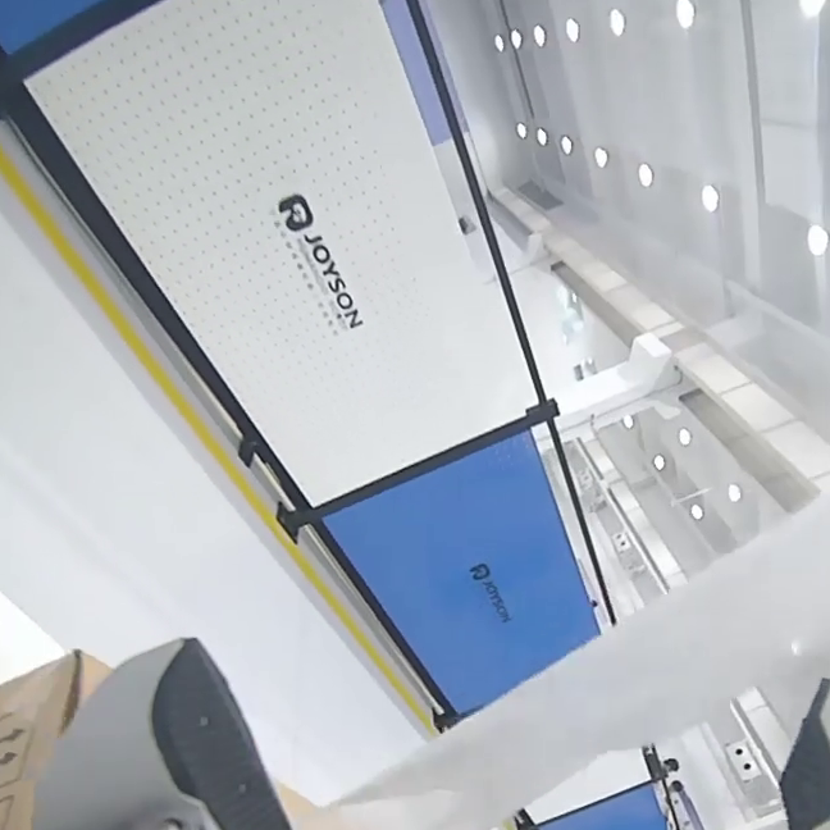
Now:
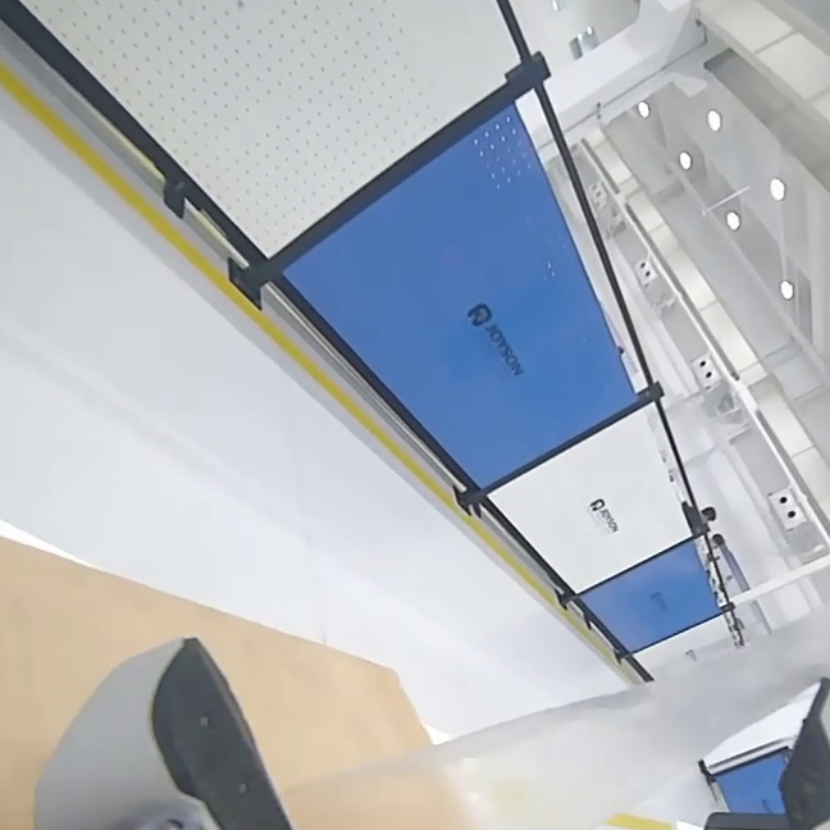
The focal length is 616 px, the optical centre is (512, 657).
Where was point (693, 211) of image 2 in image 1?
[664, 501]
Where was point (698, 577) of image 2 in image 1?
[655, 820]
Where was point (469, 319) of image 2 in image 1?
[470, 574]
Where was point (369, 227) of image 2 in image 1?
[401, 496]
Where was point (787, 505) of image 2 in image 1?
[742, 757]
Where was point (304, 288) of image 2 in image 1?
[336, 533]
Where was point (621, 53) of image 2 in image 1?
[614, 381]
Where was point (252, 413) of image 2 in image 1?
[274, 626]
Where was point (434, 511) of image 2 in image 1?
[412, 730]
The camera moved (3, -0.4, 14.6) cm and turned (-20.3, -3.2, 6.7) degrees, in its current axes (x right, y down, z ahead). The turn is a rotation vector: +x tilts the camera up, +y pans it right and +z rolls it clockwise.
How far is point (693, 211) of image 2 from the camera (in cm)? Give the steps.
Match in image 1: (664, 501)
Lens distortion: too large to triangulate
Estimated depth ≈ 648.2 cm
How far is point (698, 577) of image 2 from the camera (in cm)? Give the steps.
Match in image 1: (655, 820)
Lens distortion: small
Corrected for the turn = (655, 820) rotated by (20.3, 3.2, -6.7) degrees = (693, 580)
Disparity in x = 693 - 698 = -5 px, too small to triangulate
Estimated depth ≈ 392.4 cm
